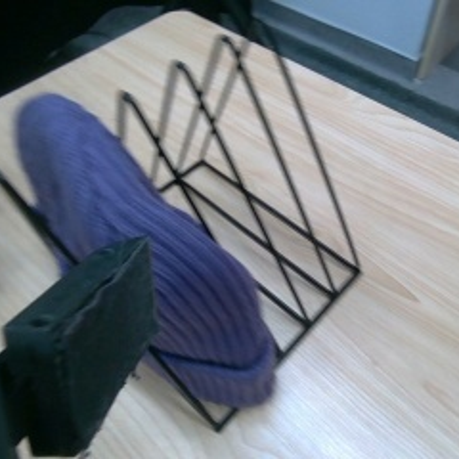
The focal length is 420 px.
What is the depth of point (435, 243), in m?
0.35
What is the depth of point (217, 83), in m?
0.48
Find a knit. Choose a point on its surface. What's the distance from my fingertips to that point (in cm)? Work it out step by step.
Where the fingertips would meet: at (322, 253), depth ≈ 11.2 cm
Knit: at (104, 205), depth ≈ 16.2 cm
Ahead = object depth − fingertip depth = 16.2 − 11.2 = 5.0 cm
Right of the fingertips ≈ -8.1 cm
Down from the fingertips ≈ -1.6 cm
Distance = √(ahead² + right² + down²) = √(5.0² + (-8.1)² + (-1.6)²) = 9.7 cm
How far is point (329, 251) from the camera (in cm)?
34.6
